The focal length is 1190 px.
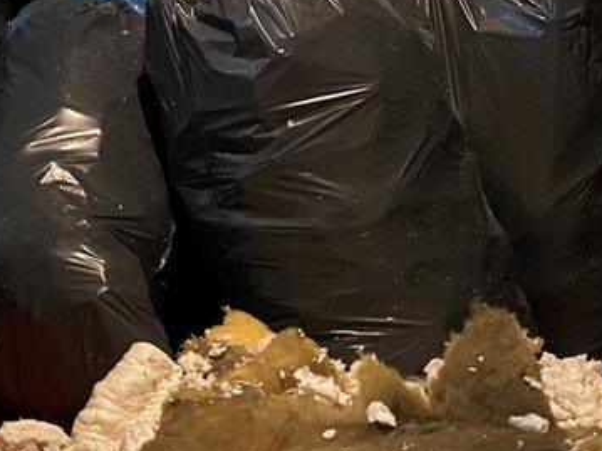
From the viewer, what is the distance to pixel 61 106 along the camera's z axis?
64.6 inches

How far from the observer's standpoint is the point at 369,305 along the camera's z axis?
1534 millimetres

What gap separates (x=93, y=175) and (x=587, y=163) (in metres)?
0.70

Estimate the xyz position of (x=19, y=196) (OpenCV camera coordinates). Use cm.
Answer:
(-37, -4, 153)

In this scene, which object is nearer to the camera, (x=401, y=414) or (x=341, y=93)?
(x=401, y=414)

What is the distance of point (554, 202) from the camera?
172cm

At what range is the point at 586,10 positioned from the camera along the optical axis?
1.70 m

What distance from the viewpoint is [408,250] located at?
60.8 inches

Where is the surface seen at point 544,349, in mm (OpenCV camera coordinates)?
(357, 183, 1789)

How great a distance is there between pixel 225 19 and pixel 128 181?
0.25 meters

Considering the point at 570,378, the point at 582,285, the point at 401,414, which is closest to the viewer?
the point at 401,414

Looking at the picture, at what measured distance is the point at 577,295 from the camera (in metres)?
1.76

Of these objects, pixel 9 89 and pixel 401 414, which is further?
pixel 9 89

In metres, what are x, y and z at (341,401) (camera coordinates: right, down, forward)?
(0.04, 0.19, 1.27)

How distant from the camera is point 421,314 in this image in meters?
1.54

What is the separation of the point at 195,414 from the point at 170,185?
53 cm

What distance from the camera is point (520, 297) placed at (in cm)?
168

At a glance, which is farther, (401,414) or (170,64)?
(170,64)

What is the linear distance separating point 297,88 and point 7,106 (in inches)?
16.9

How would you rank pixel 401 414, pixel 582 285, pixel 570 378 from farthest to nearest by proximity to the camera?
pixel 582 285
pixel 570 378
pixel 401 414

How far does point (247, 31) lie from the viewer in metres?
1.56

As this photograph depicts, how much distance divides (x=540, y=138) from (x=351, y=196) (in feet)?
1.09

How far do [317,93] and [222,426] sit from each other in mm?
528
